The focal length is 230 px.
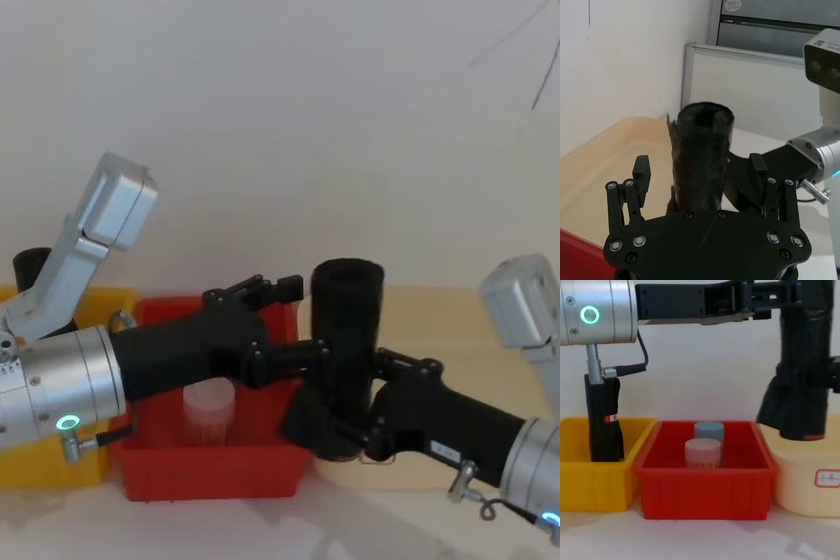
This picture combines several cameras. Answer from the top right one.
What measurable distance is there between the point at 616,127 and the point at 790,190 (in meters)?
0.50

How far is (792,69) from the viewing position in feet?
2.53

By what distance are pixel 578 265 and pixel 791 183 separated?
12.39 inches

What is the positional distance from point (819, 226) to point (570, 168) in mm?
546

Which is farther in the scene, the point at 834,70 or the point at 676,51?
the point at 676,51

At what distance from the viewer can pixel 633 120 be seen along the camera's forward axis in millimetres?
610

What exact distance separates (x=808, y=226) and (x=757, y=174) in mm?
434

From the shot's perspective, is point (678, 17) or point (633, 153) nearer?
point (633, 153)

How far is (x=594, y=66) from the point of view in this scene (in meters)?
0.44

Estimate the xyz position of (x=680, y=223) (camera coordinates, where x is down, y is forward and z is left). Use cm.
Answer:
(4.2, 11.4, 1.0)

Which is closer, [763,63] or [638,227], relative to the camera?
[638,227]

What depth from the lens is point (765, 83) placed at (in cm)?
81.0

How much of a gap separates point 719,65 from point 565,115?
56.1cm

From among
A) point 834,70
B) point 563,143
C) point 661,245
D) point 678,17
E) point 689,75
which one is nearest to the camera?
point 661,245

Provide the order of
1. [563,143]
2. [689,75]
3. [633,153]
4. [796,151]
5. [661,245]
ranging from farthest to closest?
1. [689,75]
2. [633,153]
3. [563,143]
4. [796,151]
5. [661,245]

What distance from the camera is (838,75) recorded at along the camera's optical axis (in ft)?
0.62

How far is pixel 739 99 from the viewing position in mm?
855

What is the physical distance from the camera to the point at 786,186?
0.491 ft

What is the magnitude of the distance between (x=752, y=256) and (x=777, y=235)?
18mm

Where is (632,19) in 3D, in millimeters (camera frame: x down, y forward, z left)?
(-267, 501, 149)

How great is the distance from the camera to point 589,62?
42.9 centimetres

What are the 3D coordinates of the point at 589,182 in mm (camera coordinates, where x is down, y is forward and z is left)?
(94, 499, 245)

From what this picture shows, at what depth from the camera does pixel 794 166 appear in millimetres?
237
